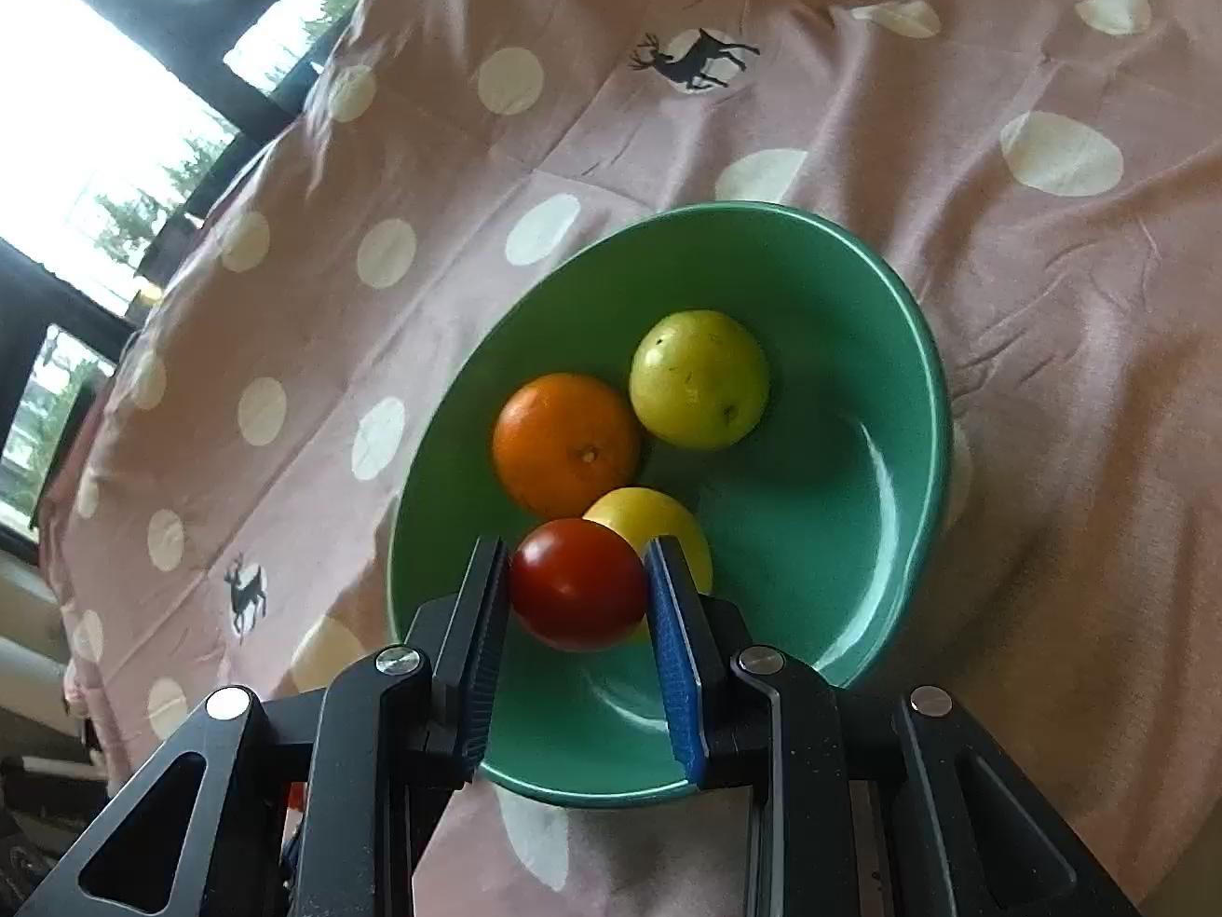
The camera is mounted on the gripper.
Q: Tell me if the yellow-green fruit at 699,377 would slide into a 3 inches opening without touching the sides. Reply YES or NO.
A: YES
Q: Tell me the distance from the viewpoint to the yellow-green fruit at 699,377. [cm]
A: In camera coordinates, the yellow-green fruit at 699,377 has a depth of 19.9 centimetres.
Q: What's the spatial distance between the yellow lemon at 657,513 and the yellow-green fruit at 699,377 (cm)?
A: The yellow lemon at 657,513 and the yellow-green fruit at 699,377 are 4.9 centimetres apart.
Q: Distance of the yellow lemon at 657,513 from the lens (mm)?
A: Seen from the camera, the yellow lemon at 657,513 lies at a depth of 189 millimetres.
